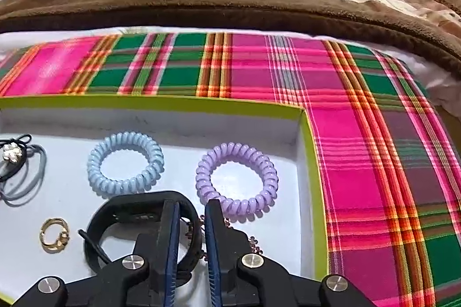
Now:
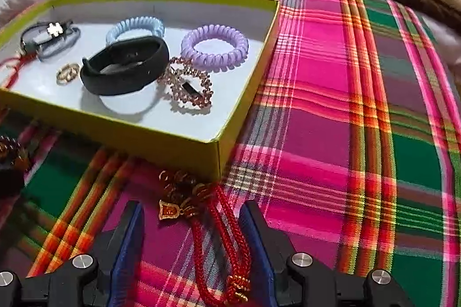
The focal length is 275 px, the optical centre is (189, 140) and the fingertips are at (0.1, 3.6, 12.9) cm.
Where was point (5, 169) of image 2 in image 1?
out of view
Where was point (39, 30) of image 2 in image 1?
out of view
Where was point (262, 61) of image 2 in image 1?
[313, 202]
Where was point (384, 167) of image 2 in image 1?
[424, 280]
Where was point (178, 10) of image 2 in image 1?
[172, 121]
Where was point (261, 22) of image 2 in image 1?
[279, 131]
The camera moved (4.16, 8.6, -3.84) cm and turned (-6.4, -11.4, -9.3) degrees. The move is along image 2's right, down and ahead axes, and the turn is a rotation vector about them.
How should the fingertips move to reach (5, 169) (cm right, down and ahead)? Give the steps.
Same point in image 1: out of view, so can't triangulate
Depth by eye ≈ 11.3 cm
Right of the camera ≈ -9.1 cm
Down from the camera ≈ 1.5 cm
Offset = (right, down, depth) - fingertips = (-9.1, 1.5, 11.3) - (0.1, 3.6, 12.9) = (-9.2, -2.1, -1.6) cm
Between the fingers? no
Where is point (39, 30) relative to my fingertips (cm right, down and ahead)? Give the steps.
Same point in image 1: out of view, so can't triangulate
Depth by eye ≈ 25.8 cm
Right of the camera ≈ -16.9 cm
Down from the camera ≈ -12.5 cm
Offset = (right, down, depth) - fingertips = (-16.9, -12.5, 25.8) - (0.1, 3.6, 12.9) = (-17.0, -16.1, 12.9) cm
Between the fingers? no
